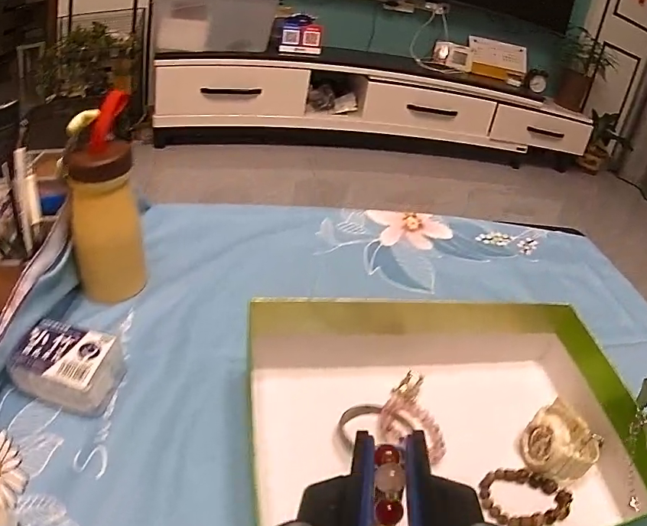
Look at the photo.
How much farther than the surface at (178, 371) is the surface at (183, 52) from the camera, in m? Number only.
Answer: 1.26
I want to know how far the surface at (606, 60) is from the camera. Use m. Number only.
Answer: 2.04
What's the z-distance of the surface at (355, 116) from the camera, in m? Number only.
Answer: 1.90
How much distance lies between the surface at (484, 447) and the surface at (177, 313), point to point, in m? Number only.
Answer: 0.29
